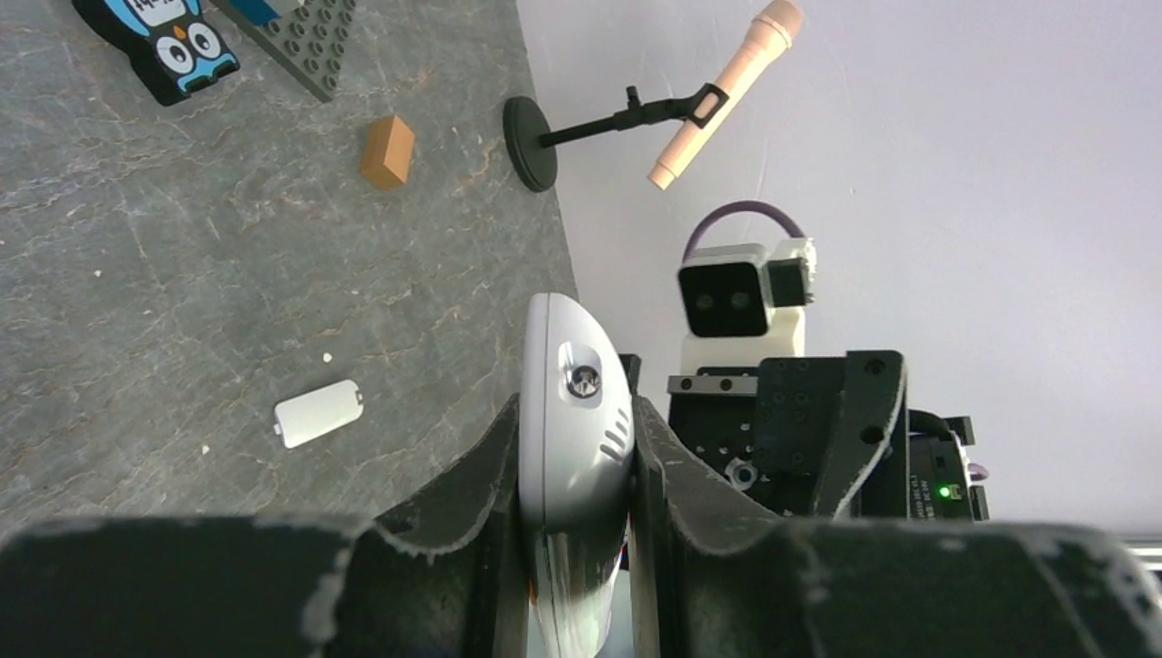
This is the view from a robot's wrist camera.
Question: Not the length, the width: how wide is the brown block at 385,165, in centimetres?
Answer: About 3.2 cm

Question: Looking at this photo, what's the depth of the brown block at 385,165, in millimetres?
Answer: About 431 mm

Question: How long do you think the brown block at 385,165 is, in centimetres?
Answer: About 5.7 cm

